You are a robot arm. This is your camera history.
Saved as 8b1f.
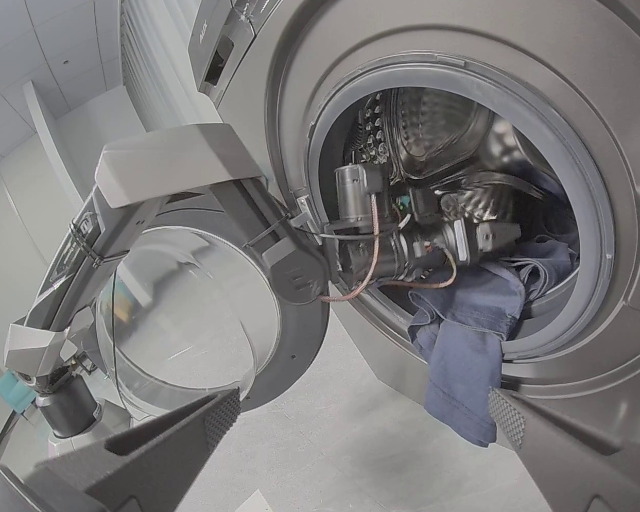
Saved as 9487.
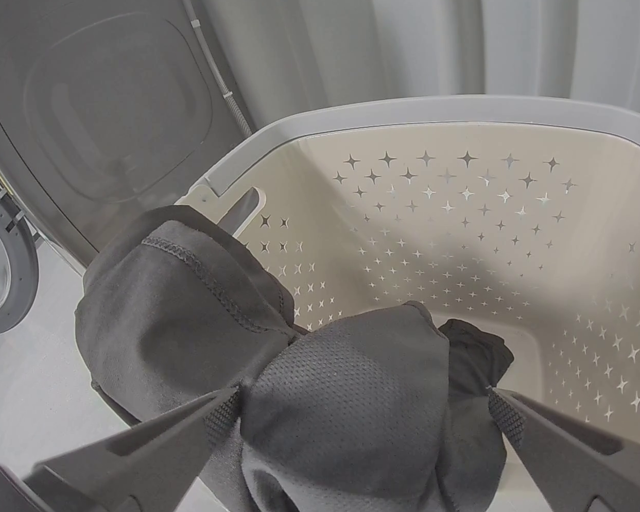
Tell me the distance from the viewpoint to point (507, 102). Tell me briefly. It's 17.1 cm away.
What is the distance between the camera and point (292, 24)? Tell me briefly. 45.1 cm from the camera.
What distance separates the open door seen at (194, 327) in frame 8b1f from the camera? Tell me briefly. It's 41.5 cm away.
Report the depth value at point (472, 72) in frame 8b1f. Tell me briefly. Roughly 12.1 cm.
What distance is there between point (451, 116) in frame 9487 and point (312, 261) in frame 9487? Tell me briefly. roughly 24.0 cm
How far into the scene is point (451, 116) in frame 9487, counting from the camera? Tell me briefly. I'd say 20.5 cm.
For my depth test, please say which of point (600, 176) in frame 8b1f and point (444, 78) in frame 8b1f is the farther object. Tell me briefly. The more distant is point (444, 78) in frame 8b1f.
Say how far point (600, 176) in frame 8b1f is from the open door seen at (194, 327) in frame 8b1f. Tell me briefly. They're about 50.8 cm apart.
